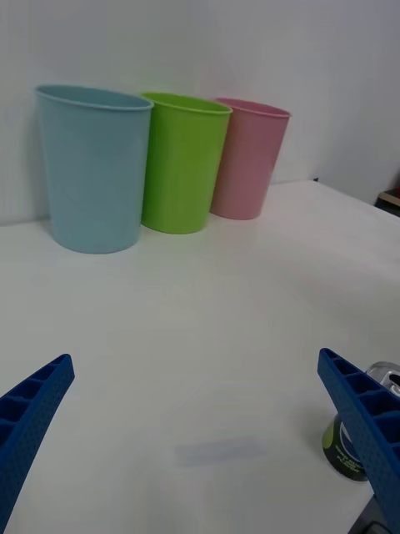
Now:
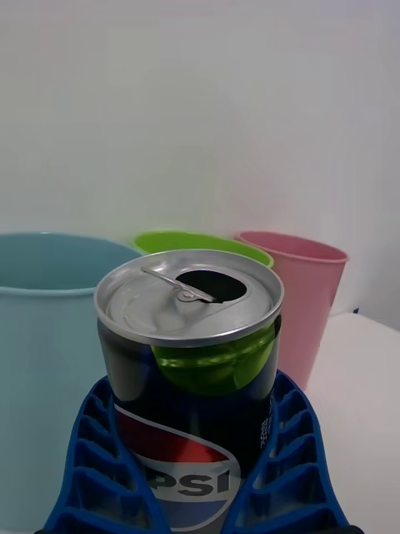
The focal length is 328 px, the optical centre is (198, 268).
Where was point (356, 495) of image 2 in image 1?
[274, 256]
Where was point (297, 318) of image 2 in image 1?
[252, 159]
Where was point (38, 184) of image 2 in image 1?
[75, 49]
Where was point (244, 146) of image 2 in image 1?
[220, 22]
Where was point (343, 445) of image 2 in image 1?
[275, 240]
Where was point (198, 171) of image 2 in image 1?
[184, 43]
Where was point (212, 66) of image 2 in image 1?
out of view
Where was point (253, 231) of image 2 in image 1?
[227, 98]
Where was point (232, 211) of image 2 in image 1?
[210, 79]
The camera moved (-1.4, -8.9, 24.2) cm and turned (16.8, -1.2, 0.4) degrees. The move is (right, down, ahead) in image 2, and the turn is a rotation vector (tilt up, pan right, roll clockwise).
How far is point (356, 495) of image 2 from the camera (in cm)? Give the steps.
In image 1: (274, 256)
Lens distortion: small
With the camera's turn undone = (274, 256) rotated by (-16.8, 1.2, -0.4) degrees = (284, 354)
Shift in y = 354 - 495 = -141 px
Pixels from centre = 354 - 268 = 86 px
Depth = (focal length * move down - pixels from centre * move ahead) / shift = (328 * (-8.9) - 86 * 24.2) / (-141) = (-2919.2 - 2081.2) / (-141) = -5000.4 / (-141) = 35.5 cm
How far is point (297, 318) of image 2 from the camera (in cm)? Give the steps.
In image 1: (252, 159)
Lens distortion: small
With the camera's turn undone = (252, 159) rotated by (-16.8, 1.2, -0.4) degrees = (256, 258)
Shift in y = 258 - 318 = -60 px
Pixels from centre = 258 - 268 = -10 px
Depth = (focal length * move down - pixels from centre * move ahead) / shift = (328 * (-8.9) - (-10) * 24.2) / (-60) = (-2919.2 - (-242)) / (-60) = -2677.2 / (-60) = 44.6 cm
